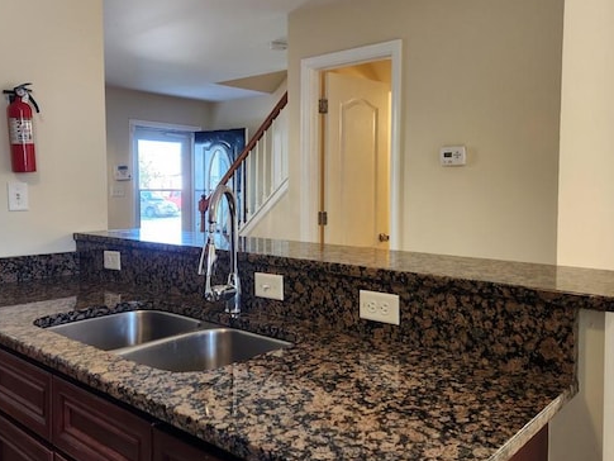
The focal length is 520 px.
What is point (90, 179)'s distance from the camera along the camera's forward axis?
8.03ft

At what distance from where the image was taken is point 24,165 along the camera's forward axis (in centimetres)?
215

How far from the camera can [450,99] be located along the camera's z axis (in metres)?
2.82

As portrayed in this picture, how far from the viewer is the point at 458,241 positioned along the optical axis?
2.87 meters

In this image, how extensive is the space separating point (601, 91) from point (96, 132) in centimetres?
272

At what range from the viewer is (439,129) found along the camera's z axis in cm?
288

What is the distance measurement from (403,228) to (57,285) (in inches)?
73.4

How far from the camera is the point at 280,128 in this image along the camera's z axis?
4.51 m

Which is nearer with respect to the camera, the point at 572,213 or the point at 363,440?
the point at 363,440

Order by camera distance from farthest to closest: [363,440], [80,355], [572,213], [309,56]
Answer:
[309,56] → [572,213] → [80,355] → [363,440]

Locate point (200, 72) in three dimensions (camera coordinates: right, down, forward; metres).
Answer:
(-1.09, -1.62, 5.33)

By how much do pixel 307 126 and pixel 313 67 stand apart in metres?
0.39

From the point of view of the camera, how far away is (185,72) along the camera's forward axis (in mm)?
5342

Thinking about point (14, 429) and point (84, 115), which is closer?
point (14, 429)

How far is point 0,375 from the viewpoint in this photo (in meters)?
1.49

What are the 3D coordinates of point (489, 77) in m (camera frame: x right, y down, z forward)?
(0.94, -0.79, 2.67)

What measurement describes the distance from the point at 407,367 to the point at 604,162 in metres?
2.50

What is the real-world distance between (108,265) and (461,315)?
159cm

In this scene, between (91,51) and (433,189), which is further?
(433,189)

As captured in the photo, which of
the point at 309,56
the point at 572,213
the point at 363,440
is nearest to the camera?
the point at 363,440

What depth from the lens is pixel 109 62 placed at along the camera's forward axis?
16.1ft

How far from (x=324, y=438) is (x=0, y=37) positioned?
2.12m

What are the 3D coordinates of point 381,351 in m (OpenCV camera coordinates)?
(0.18, 0.29, 1.28)
